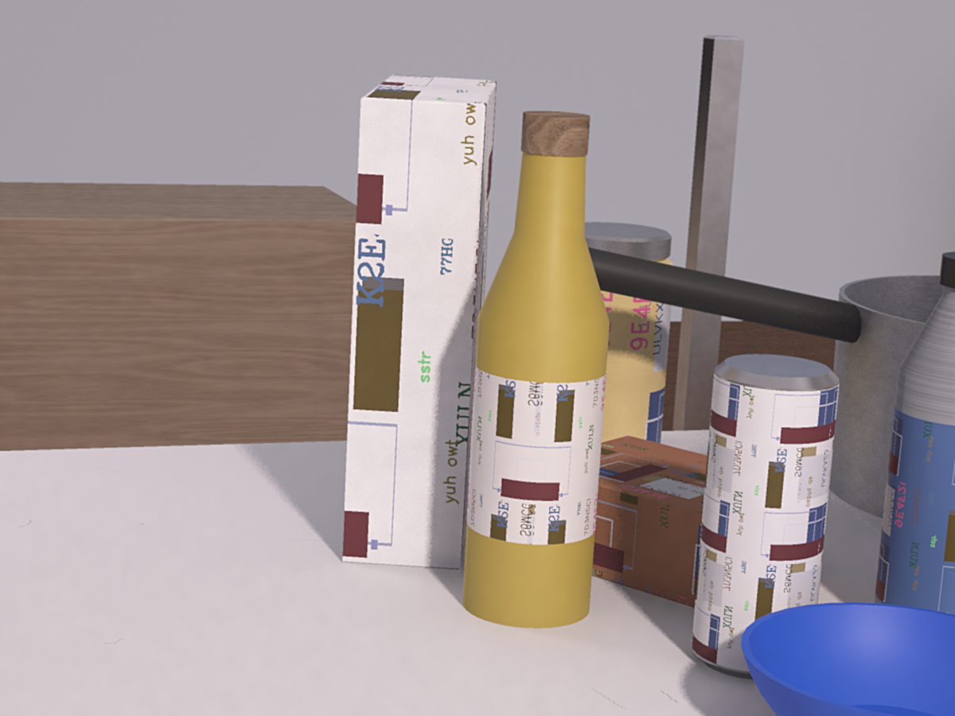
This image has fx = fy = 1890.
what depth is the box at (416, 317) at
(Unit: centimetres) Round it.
91
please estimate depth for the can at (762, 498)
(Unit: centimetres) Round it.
79
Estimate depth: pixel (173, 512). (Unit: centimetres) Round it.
100
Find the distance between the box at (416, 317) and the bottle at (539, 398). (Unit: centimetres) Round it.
10
